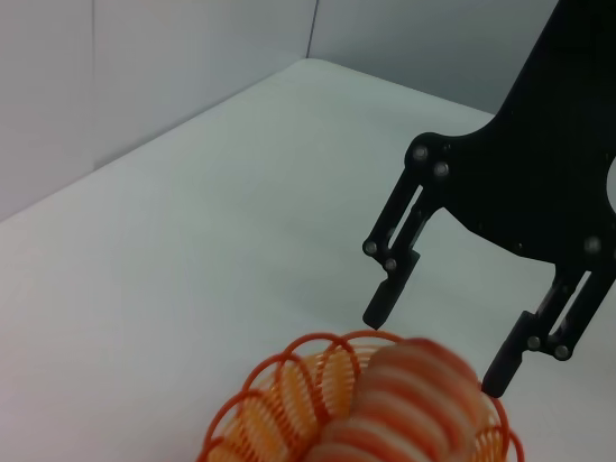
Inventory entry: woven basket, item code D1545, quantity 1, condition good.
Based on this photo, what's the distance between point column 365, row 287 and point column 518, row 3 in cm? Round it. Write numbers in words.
Forty-nine centimetres.
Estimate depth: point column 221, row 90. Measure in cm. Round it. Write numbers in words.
Sixty-seven centimetres.
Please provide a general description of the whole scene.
A black gripper with two fingers reaches in from the right above a plain white surface. Below it is a basket with a looped, orange-red rim, together with a blurry, reddish-orange object with pale stripes. Plain pale walls are visible in the background.
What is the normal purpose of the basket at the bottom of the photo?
A basket is normally used for holding, storing or carrying items such as food.
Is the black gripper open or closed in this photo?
The gripper is open, with its two fingers clearly apart.
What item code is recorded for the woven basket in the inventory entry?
D1545
